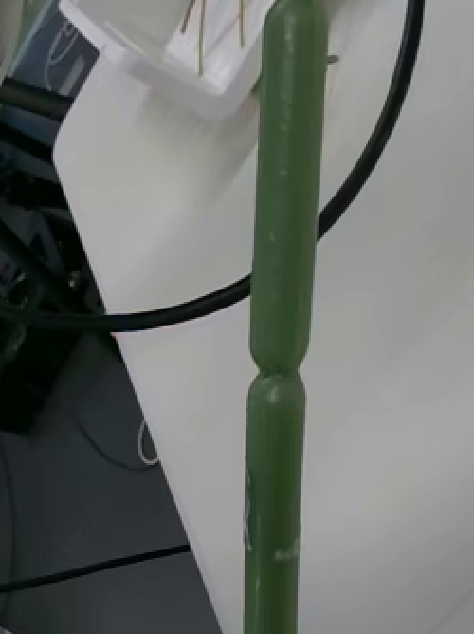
<question>please estimate depth for the spot at (347, 73)
I need it in millimeters. Tell me briefly.</question>
<answer>It's about 539 mm away.</answer>
<question>Check whether the distance from the camera to the spot at (353, 498) exceeds 880 mm. (yes/no)</question>
<answer>No</answer>
<question>Straight-line distance, the spot at (332, 321) to the spot at (340, 101)? I need it in millimeters. Tell me briefly.</question>
<answer>That's roughly 172 mm.</answer>
<question>What's the camera depth reading for the spot at (332, 321)? I need it in millimeters. Tell me briefly.</question>
<answer>I'd say 462 mm.</answer>
<question>Give the depth of the spot at (6, 464) relative to the camera. I need it in millimeters. Tell me briefly.</question>
<answer>2777 mm or so.</answer>
<question>Of the spot at (427, 164) and the spot at (340, 101), is the latter farther from the camera? (yes/no)</question>
<answer>Yes</answer>
<question>what is distance of the spot at (364, 219) to the camera
I need it in millimeters. Tell me briefly.</question>
<answer>I'd estimate 470 mm.</answer>
